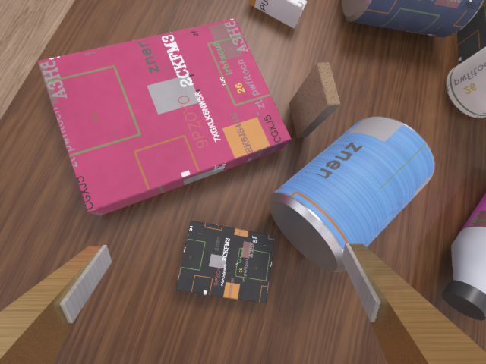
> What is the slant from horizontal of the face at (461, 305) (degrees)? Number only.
90
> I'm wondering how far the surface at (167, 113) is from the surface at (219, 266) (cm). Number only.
12.7
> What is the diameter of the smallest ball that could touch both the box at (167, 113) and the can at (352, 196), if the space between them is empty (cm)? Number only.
2.5
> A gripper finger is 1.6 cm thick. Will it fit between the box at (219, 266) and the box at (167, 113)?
yes
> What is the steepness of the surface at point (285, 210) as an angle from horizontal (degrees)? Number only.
90
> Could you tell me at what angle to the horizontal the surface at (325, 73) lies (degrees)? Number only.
1
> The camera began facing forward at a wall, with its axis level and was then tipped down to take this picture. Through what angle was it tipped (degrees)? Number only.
74
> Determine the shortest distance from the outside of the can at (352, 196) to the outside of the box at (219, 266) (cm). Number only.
0.9
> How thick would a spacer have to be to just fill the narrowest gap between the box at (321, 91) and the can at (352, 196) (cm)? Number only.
1.9
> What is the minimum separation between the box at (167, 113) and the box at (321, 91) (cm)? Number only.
1.9
